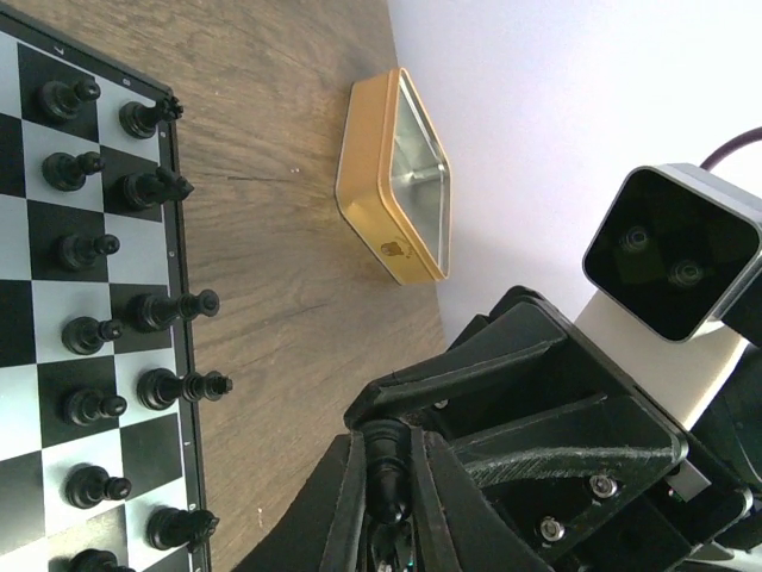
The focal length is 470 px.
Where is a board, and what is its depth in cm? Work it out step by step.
Position in the image: (147, 446)
Opposite edges: (105, 57), (105, 549)
Size in the image = 549 - 57 = 492 px
Real size ≈ 21.7 cm
Distance = focal length · real size / size in the image = 470 · 21.7 / 492 = 20.7 cm
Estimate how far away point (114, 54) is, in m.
0.241
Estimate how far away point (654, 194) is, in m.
0.137
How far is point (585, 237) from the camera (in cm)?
67.2
